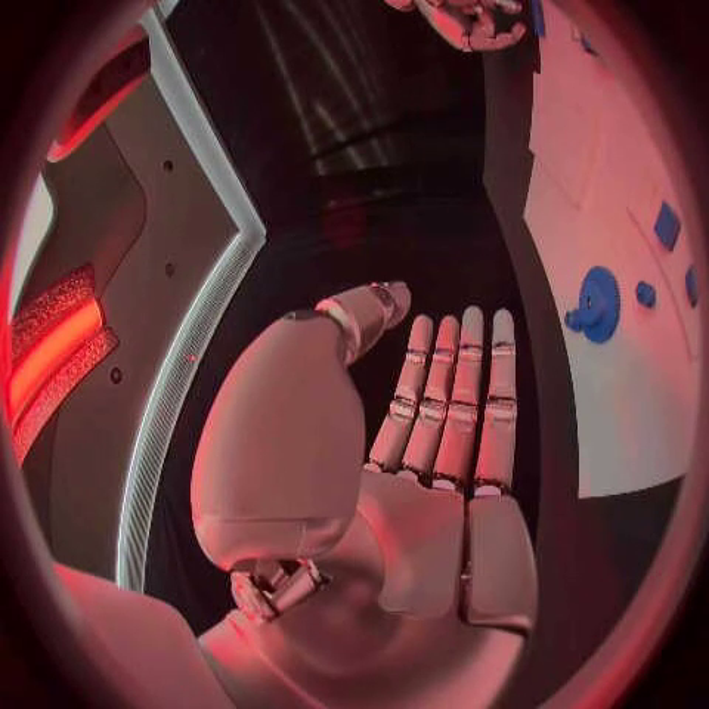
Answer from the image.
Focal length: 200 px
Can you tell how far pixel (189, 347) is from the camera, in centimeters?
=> About 110.1 cm
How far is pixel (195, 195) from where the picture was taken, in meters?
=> About 1.065 m
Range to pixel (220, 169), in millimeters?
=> About 1205 mm
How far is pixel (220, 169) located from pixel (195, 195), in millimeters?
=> About 335 mm
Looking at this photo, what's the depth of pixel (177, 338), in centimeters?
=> About 103.1 cm
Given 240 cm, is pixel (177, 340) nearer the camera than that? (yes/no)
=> Yes
